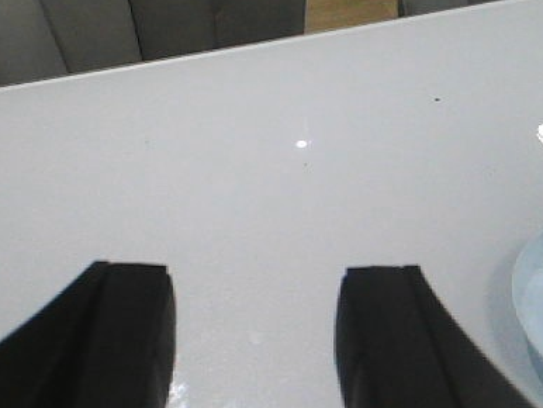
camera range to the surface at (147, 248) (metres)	0.59
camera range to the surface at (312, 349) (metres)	0.49
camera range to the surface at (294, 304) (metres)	0.52
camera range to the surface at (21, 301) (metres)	0.56
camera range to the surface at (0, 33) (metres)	0.93
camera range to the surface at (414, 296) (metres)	0.11
